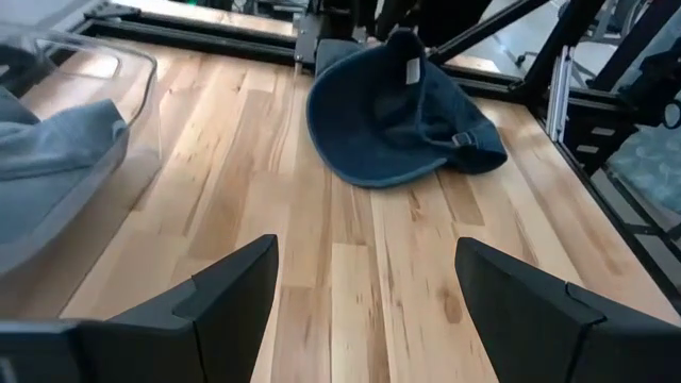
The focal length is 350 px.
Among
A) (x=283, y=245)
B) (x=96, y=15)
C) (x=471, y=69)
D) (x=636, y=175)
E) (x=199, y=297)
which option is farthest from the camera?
(x=636, y=175)

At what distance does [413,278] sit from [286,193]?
0.519 ft

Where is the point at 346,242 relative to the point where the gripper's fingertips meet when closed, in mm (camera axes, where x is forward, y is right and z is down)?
(232, -7, 28)

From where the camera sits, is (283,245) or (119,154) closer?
(119,154)

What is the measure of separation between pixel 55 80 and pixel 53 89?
0.078 feet

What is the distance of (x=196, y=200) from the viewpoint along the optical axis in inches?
13.53

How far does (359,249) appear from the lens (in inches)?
13.32

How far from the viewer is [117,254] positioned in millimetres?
288

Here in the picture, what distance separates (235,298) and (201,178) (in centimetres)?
32.3

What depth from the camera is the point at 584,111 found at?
2.132 ft

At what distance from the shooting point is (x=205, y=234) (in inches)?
12.51

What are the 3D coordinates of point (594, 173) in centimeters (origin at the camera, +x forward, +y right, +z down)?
(74.6, 55.0, -4.6)

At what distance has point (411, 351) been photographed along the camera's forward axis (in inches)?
10.88

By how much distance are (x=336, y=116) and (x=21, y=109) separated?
1.017 ft

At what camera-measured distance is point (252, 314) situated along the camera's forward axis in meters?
0.082

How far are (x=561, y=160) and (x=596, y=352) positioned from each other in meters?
0.563

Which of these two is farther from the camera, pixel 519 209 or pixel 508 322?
pixel 519 209

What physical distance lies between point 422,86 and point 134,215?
1.184 feet

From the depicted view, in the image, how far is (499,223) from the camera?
40.2cm

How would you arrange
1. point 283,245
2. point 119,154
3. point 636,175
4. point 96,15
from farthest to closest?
point 636,175, point 96,15, point 283,245, point 119,154

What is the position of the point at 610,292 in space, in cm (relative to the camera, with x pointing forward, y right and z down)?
(35.8, 28.1, 10.2)

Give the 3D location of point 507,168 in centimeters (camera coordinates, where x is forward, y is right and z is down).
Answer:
(48.6, 23.2, -3.7)

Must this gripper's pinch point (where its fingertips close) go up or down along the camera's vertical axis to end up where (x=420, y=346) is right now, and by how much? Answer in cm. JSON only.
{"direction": "down", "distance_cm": 10.5}

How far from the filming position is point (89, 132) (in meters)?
0.269

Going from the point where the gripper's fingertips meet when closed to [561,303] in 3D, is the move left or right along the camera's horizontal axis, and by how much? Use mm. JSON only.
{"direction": "right", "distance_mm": 32}

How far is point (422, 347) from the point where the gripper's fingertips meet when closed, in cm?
20.9

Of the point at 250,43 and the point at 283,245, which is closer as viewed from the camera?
the point at 283,245
